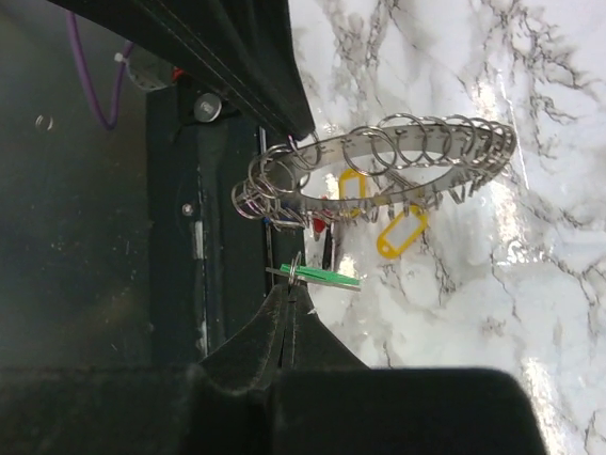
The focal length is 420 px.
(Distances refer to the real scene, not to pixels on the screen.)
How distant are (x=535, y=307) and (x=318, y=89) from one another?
0.253 m

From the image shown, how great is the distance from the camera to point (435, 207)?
329 millimetres

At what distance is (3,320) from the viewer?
473 mm

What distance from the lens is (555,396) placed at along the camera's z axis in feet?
0.921

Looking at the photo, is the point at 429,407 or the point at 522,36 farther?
the point at 522,36

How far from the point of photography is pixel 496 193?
0.315 metres

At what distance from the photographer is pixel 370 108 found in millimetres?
362

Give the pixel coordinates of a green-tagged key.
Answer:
(321,276)

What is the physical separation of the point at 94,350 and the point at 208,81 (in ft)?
1.243

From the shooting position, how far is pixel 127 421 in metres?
0.031

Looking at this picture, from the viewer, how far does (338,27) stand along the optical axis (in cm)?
38.5

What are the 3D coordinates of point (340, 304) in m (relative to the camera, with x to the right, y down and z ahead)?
(0.031, 0.064, 0.343)

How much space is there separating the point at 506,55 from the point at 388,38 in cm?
9.7

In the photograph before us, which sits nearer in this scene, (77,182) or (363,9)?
(363,9)

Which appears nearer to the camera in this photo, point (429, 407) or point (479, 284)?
point (429, 407)

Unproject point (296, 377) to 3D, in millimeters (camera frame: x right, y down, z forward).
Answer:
(-1, 12, 34)

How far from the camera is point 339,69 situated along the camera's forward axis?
37.7 cm
